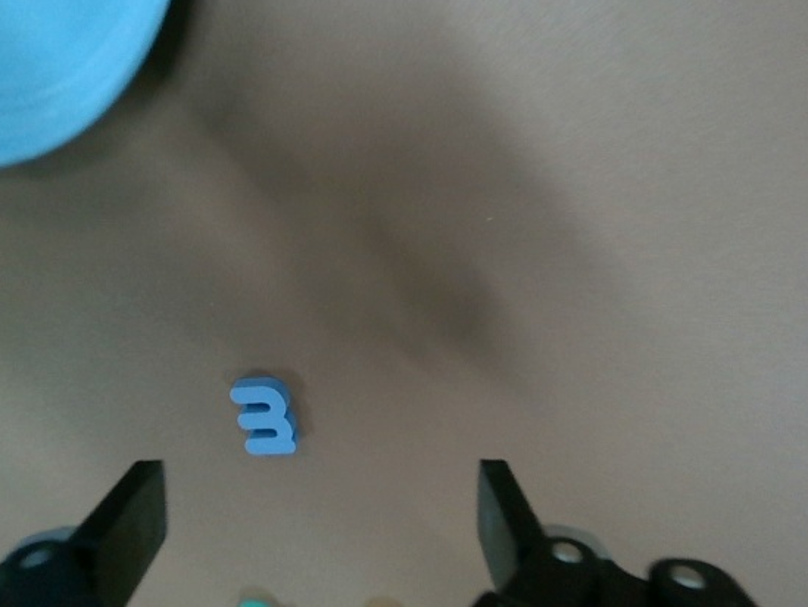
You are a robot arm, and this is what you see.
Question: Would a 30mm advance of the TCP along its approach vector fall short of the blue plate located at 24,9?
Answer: Yes.

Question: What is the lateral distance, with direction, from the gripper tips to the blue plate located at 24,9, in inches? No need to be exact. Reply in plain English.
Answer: The lateral move that lines the hand up with the blue plate located at 24,9 is 4in left.

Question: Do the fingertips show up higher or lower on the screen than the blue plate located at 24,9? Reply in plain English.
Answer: In the photo, the fingertips appear lower than the blue plate located at 24,9.

